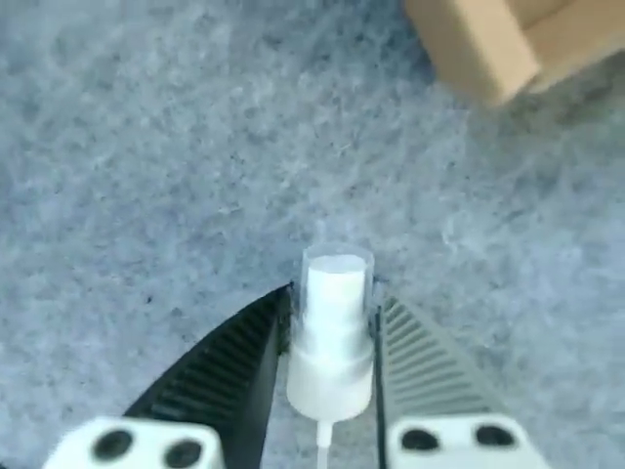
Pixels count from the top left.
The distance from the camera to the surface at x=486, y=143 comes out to 4.0 inches.
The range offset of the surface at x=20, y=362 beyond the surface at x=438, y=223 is 1.1 inches.
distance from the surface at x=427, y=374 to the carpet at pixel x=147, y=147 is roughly 3.3 inches
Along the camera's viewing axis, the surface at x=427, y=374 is 3.6 inches out.
